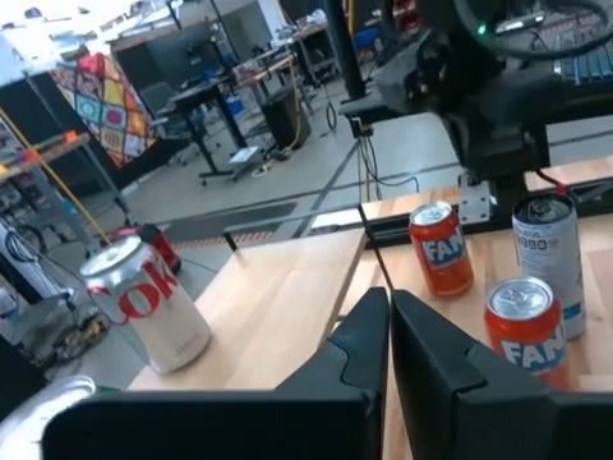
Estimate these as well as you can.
| the spot at pixel x=544, y=369 observed depth | 33 cm |
| estimated depth of the tall silver can at x=545, y=254 | 37 cm |
| viewer distance to the spot at pixel x=537, y=331 | 31 cm |
| spatial distance the tall silver can at x=545, y=254 to the spot at pixel x=64, y=261 | 422 cm |
| the spot at pixel x=64, y=261 depth estimate | 386 cm |
